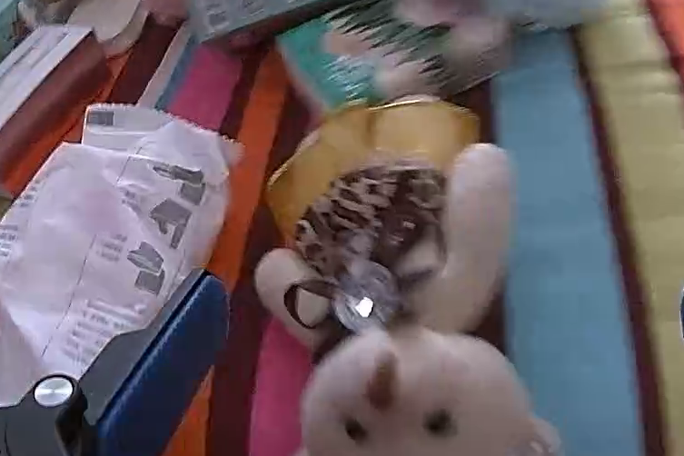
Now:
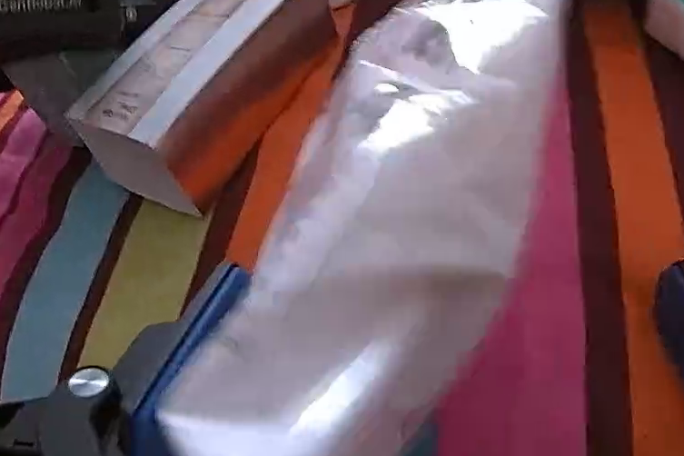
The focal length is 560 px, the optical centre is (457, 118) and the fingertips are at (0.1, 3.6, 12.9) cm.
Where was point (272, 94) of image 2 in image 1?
[58, 123]
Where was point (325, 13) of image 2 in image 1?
[100, 63]
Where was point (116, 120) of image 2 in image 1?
out of view
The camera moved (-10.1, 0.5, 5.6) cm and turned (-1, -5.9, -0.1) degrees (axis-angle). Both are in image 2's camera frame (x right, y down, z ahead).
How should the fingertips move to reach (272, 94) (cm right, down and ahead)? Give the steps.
In image 1: (58, 123)
Lens distortion: too large to triangulate
Depth by eye ≈ 16.3 cm
Right of the camera ≈ -5.6 cm
Down from the camera ≈ -0.7 cm
Offset = (right, down, depth) - fingertips = (-5.6, -0.7, 16.3) - (0.1, 3.6, 12.9) = (-5.7, -4.3, 3.4) cm
Between the fingers? no
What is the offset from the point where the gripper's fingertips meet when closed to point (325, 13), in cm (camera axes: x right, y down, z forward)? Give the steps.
In image 1: (100, 63)
Lens distortion: too large to triangulate
Depth by eye ≈ 18.2 cm
Right of the camera = (x - centre x) × depth / focal length = (325 - 457) × 18.2 / 560 = -4.3 cm
Down from the camera = (y - centre y) × depth / focal length = (13 - 118) × 18.2 / 560 = -3.4 cm
Offset = (right, down, depth) - fingertips = (-4.3, -3.4, 18.2) - (0.1, 3.6, 12.9) = (-4.4, -7.0, 5.3) cm
Between the fingers? no
